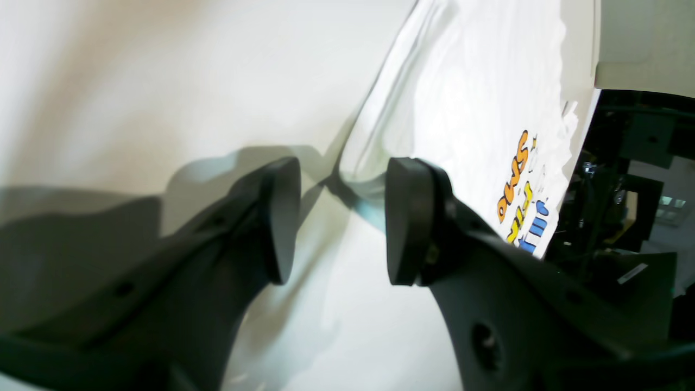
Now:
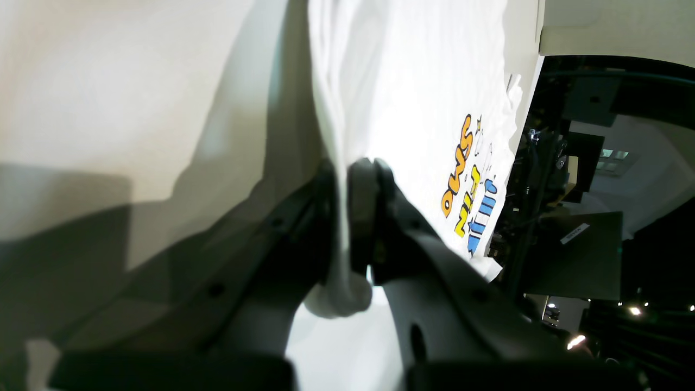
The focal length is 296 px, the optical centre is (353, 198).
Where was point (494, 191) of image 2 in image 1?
[545, 213]
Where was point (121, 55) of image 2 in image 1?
[321, 49]
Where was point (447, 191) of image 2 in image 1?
[502, 198]
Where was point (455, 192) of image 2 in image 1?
[509, 202]
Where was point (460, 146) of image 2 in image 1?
[516, 159]
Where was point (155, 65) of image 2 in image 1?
[335, 57]
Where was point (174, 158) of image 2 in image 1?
[334, 120]
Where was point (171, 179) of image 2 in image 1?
[331, 134]
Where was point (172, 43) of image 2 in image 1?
[345, 45]
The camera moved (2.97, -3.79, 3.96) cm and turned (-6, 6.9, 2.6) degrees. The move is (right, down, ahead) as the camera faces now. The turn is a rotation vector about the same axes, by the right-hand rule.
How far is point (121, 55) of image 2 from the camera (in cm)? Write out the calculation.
Same point in image 1: (321, 49)
Lens distortion: small
Corrected for the turn = (321, 49) rotated by (6, -6.9, -2.6) degrees = (273, 6)
Shift in x = 273 - 121 = 152 px
Pixels from centre = 273 - 353 = -80 px
Depth = (focal length * move right - pixels from centre * move ahead) / shift = (296 * 2.97 - (-80) * 3.96) / 152 = (879.12 - (-316.8)) / 152 = 1195.92 / 152 = 7.9 cm
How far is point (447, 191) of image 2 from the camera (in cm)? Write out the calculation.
Same point in image 1: (502, 198)
Lens distortion: small
Corrected for the turn = (502, 198) rotated by (6, -6.9, -2.6) degrees = (460, 162)
Shift in y = 162 - 191 = -29 px
Pixels from centre = 162 - 198 = -36 px
Depth = (focal length * move down - pixels from centre * move ahead) / shift = (296 * (-3.79) - (-36) * 3.96) / (-29) = (-1121.84 - (-142.56)) / (-29) = -979.28 / (-29) = 33.8 cm
